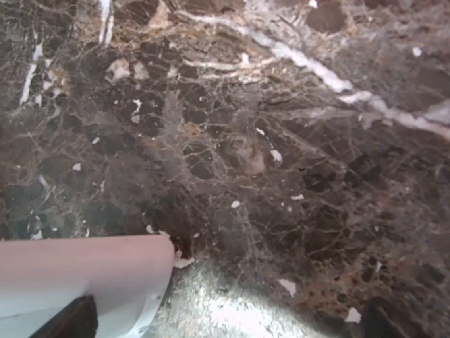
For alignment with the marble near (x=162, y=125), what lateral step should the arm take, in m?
My estimate is 0.032 m left.
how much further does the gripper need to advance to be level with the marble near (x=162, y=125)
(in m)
0.073 m along the approach axis.
